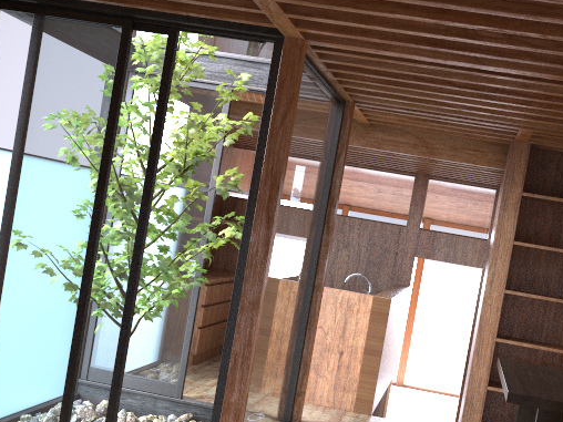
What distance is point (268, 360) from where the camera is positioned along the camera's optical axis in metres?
5.79

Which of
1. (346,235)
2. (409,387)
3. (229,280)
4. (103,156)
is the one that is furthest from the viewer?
(409,387)

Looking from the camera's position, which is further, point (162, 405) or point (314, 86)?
point (162, 405)

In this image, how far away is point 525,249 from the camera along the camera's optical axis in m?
7.81

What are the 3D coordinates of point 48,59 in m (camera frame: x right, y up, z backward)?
(-1.19, 0.77, -5.12)

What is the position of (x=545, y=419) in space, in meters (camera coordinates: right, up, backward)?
(1.41, -1.11, -5.15)

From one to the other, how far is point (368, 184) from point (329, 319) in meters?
2.83

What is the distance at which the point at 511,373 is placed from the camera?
5.90 m

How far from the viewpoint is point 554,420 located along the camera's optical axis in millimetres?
5143

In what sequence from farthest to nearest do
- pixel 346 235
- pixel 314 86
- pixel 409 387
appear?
pixel 409 387 → pixel 346 235 → pixel 314 86

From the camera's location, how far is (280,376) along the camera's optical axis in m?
6.31

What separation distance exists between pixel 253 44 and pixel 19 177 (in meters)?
2.47

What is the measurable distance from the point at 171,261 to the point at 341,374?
2.22 metres

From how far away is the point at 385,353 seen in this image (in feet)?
26.3

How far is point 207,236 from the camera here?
593 cm

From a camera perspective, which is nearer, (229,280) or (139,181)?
(139,181)

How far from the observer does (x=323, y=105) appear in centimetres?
617

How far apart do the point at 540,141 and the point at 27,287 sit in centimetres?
410

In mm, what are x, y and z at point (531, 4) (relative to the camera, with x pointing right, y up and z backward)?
(905, 745, -3573)

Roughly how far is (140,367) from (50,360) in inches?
83.0

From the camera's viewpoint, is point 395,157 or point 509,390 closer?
point 509,390

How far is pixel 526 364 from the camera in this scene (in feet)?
21.4

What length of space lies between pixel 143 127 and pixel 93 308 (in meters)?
0.96
